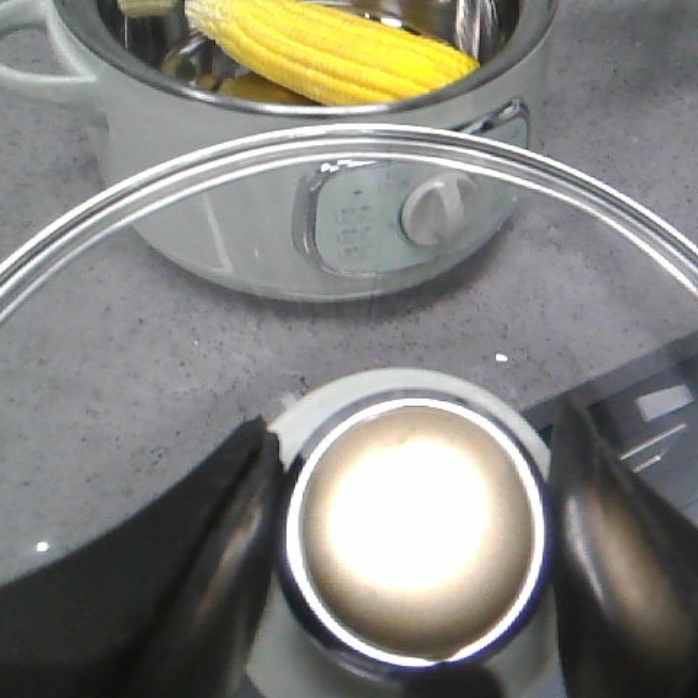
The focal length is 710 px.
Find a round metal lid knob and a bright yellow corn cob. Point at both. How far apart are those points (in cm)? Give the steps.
Round metal lid knob: pixel (418, 519), depth ≈ 10.8 cm
Bright yellow corn cob: pixel (336, 57), depth ≈ 38.3 cm
Gap in the image plane ≈ 17.6 cm
Depth gap = 38.3 − 10.8 = 27.5 cm
Straight-line distance = √(gap in the image plane² + depth gap²) = √(17.6² + 27.5²) = 32.6 cm
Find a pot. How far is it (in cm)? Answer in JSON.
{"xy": [352, 229], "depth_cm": 31.5}
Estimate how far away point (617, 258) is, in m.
0.43
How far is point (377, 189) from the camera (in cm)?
30.2
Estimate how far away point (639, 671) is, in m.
0.08
